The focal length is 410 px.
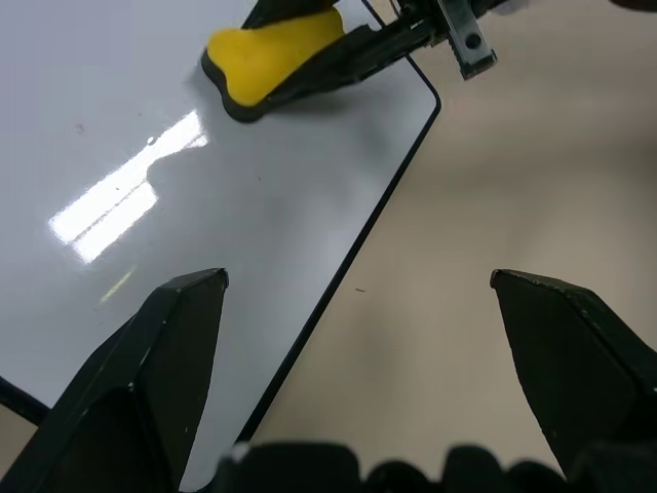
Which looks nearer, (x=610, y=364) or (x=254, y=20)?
(x=610, y=364)

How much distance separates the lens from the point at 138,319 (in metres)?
0.069

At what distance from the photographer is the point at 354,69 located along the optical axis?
17.2 cm

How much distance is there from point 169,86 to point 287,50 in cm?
5.3

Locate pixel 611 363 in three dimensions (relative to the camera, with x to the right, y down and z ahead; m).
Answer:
(0.045, 0.018, 0.064)

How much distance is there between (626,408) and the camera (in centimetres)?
6.1

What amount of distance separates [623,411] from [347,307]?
13.9 cm

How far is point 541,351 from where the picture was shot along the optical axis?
83 millimetres

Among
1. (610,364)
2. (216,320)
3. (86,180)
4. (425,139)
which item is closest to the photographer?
(610,364)

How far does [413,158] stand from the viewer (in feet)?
0.823

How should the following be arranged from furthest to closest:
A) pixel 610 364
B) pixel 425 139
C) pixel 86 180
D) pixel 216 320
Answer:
pixel 425 139, pixel 86 180, pixel 216 320, pixel 610 364

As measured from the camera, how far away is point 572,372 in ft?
0.239

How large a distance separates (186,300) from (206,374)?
21mm

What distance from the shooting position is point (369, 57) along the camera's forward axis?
17.0 cm

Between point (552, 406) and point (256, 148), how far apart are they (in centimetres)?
15.4

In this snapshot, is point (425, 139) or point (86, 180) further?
point (425, 139)

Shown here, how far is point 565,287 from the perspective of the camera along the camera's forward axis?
79 mm

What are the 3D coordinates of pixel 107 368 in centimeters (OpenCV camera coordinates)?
(-3.4, 1.8, 6.1)

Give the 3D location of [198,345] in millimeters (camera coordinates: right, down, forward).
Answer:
(-26, 20, 82)

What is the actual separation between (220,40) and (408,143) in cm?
12.3

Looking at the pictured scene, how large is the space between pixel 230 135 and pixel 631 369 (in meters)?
0.166

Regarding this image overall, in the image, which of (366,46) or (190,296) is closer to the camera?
(190,296)

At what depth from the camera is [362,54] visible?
6.68 inches
